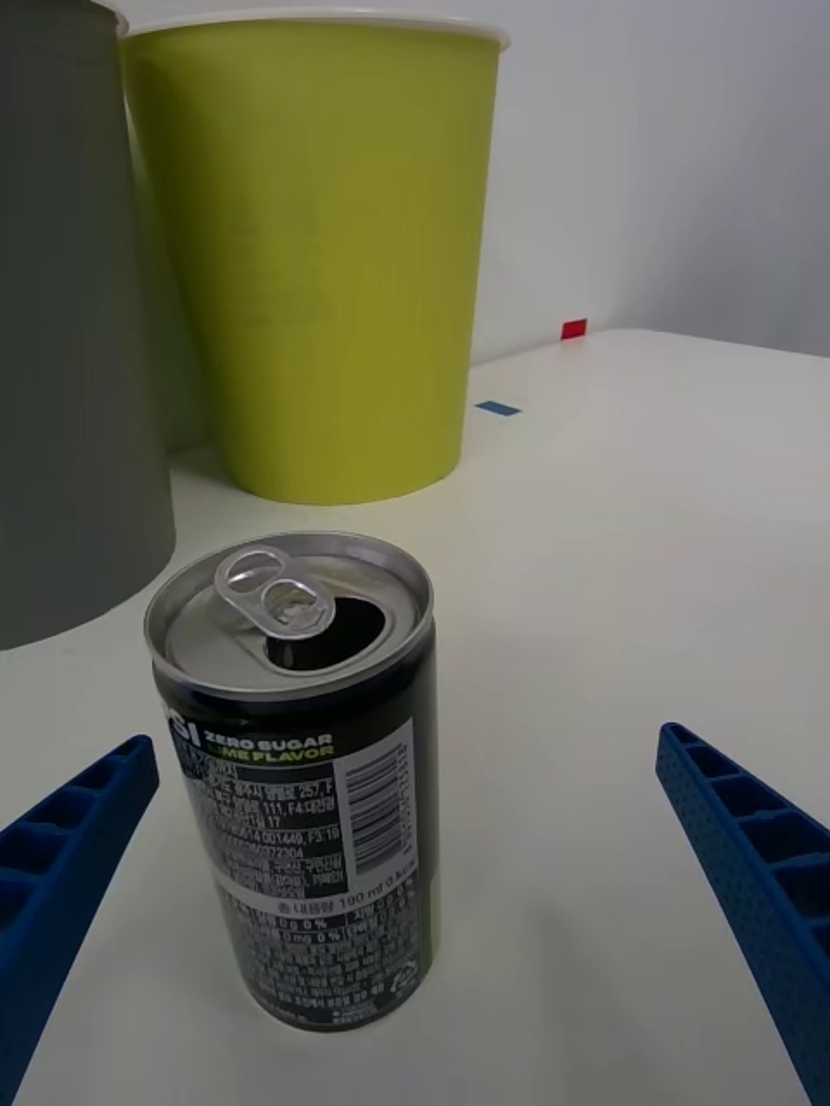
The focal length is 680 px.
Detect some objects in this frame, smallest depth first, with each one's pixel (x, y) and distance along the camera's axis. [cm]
black soda can: [294, 673]; 11.1 cm
gray bin: [87, 514]; 29.2 cm
yellow-green bin: [319, 178]; 30.7 cm
blue tape piece: [493, 406]; 55.8 cm
red tape piece: [574, 329]; 76.0 cm

